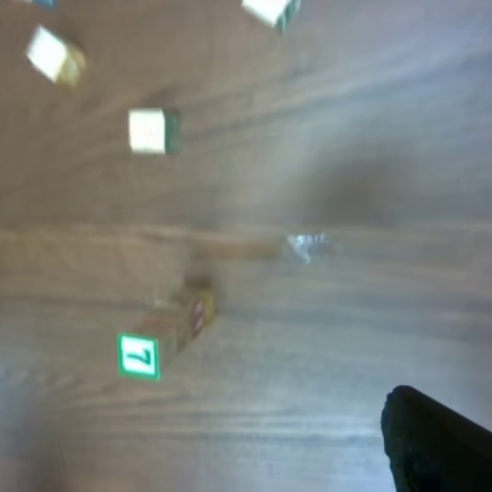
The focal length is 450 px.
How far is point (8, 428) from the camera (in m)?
0.532
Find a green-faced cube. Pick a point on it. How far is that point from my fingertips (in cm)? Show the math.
Where the fingertips would meet: pixel (186, 407), depth ≈ 9.5 cm
Green-faced cube: pixel (153, 123), depth ≈ 35.6 cm
Forward = object depth − fingertip depth = 35.6 − 9.5 = 26.1 cm
Right of the fingertips ≈ -2.7 cm
Down from the fingertips ≈ -13.2 cm
Distance = √(forward² + right² + down²) = √(26.1² + (-2.7)² + (-13.2)²) = 29.4 cm
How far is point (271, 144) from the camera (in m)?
0.352
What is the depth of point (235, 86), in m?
0.355
